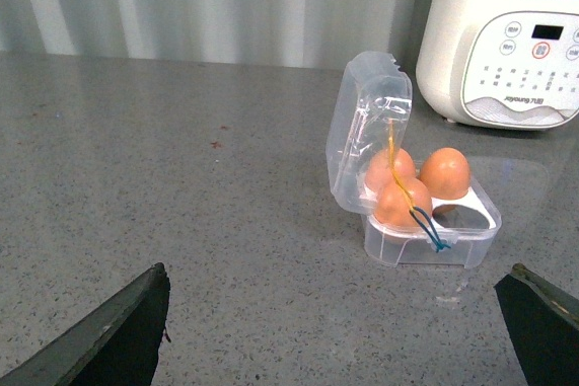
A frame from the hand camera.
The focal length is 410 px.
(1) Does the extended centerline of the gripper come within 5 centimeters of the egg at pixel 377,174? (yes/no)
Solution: No.
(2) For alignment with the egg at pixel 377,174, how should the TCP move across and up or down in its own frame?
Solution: 4.8 centimeters to the right / 6.3 centimeters down.
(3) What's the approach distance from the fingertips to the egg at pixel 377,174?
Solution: ~17.9 centimeters.
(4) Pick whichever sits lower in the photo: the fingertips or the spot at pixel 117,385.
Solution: The spot at pixel 117,385.
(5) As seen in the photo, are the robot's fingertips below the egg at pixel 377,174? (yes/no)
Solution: Yes.
